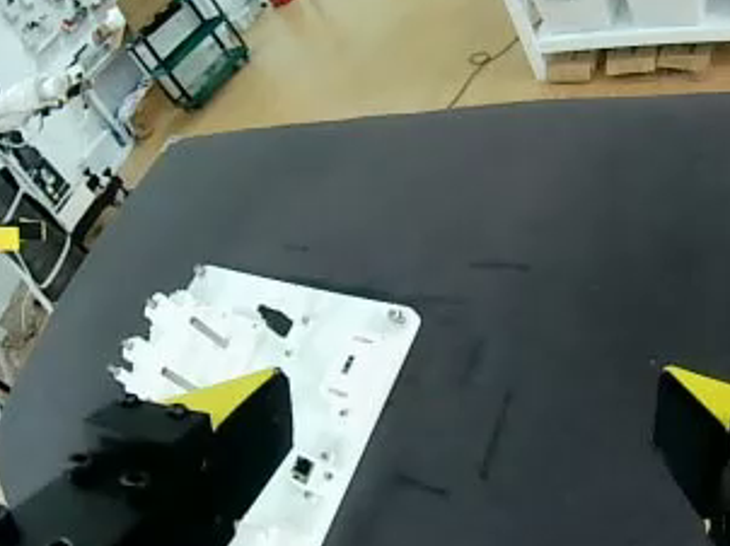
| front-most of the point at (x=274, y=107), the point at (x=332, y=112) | the point at (x=332, y=112) |
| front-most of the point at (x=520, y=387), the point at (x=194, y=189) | the point at (x=520, y=387) |
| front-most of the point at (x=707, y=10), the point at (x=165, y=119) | the point at (x=707, y=10) |
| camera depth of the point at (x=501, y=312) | 33.2 cm |
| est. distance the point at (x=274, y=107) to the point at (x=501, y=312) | 245.8 cm |
